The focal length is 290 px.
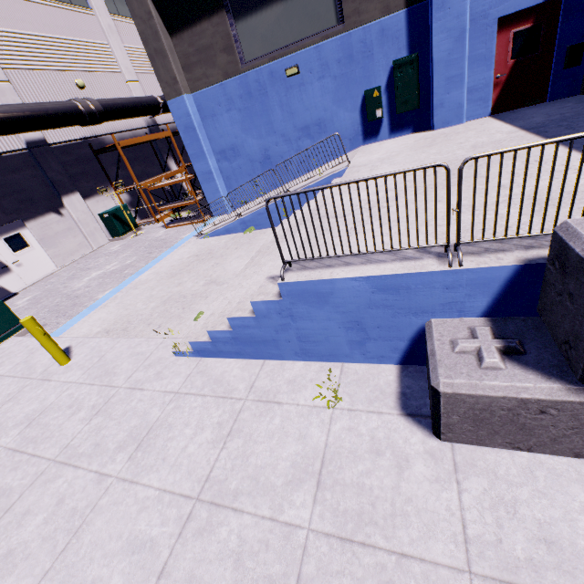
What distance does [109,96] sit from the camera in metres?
17.0

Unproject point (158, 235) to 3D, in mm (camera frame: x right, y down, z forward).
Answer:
(-6667, -2799, 14562)

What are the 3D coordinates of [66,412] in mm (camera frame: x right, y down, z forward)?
(-3731, 1998, 4824)

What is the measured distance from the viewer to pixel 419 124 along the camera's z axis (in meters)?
10.5

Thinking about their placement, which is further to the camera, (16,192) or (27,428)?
(16,192)

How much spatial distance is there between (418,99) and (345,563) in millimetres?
12262

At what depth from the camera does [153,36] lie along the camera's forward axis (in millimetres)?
10977

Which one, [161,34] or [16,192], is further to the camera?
[16,192]

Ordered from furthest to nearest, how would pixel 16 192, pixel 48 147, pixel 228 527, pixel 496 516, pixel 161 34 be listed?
1. pixel 48 147
2. pixel 16 192
3. pixel 161 34
4. pixel 228 527
5. pixel 496 516

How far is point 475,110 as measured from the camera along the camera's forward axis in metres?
9.65

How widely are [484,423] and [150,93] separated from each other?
82.8 feet

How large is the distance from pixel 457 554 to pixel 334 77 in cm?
1274

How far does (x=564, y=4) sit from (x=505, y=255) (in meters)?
10.3

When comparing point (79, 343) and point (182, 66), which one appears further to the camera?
point (182, 66)

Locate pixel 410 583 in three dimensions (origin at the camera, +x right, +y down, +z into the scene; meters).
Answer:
(0.88, 2.17, 2.17)

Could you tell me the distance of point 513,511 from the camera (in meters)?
2.36

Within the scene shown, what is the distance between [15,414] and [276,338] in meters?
4.92

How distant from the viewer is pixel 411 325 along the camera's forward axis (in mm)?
3469

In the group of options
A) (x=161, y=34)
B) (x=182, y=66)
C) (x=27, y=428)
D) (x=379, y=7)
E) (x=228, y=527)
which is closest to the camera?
(x=228, y=527)

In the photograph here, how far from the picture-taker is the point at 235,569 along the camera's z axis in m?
2.51

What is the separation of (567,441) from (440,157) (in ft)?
20.7

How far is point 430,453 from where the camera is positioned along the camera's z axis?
113 inches

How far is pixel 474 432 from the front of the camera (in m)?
2.73
